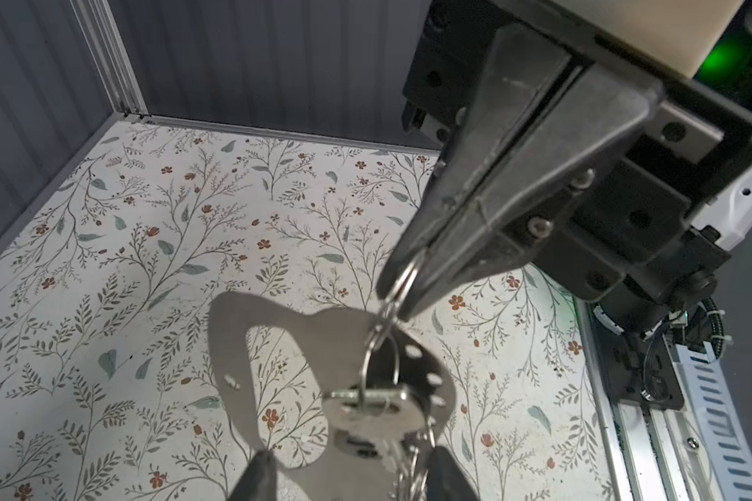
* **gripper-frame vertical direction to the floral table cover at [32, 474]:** down
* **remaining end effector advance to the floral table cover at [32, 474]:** 0.19 m
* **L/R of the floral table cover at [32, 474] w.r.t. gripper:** left
